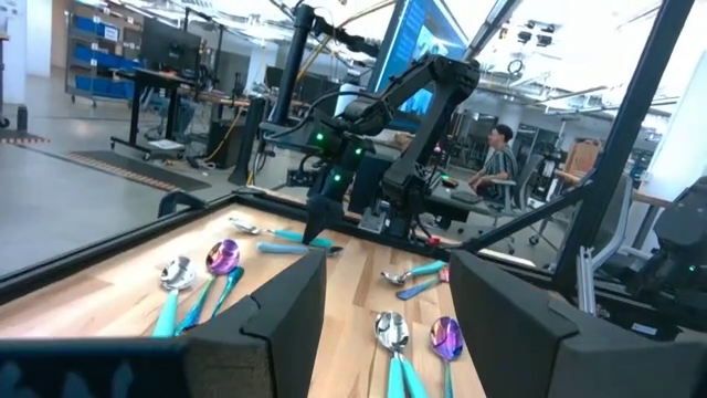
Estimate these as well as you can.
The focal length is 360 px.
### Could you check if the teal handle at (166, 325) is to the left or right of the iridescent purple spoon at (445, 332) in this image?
left

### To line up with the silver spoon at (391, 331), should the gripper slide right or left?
right

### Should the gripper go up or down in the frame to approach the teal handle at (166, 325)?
down

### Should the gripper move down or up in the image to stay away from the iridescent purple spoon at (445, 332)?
up

